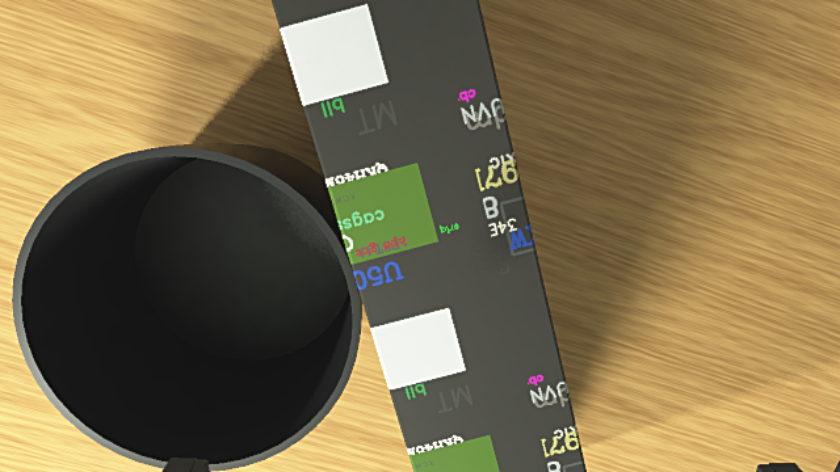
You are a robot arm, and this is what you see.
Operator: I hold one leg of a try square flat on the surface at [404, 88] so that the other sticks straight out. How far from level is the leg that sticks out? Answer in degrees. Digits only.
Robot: 90
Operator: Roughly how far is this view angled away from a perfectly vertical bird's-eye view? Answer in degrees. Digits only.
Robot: 13
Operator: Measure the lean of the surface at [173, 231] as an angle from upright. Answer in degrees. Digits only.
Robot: 90
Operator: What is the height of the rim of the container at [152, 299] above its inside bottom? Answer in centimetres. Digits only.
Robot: 7.1
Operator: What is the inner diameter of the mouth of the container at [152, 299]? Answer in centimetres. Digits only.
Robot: 10.1
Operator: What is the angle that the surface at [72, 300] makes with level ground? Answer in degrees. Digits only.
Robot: 87
